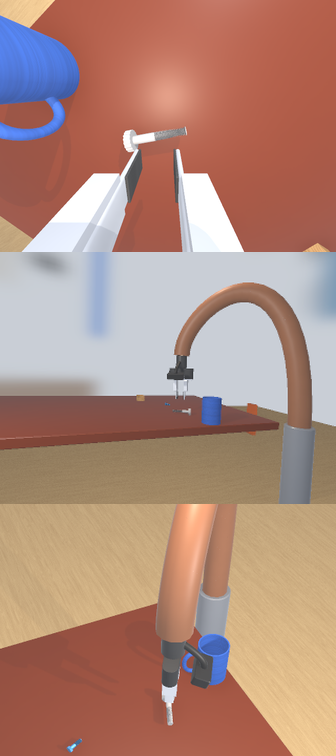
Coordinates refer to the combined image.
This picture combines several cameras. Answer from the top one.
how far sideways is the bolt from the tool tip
0.016 meters to the left.
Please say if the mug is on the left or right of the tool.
Left.
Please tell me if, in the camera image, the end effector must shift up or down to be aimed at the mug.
Up.
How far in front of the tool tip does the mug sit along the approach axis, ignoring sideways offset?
0.018 meters.
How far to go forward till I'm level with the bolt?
0.049 meters.
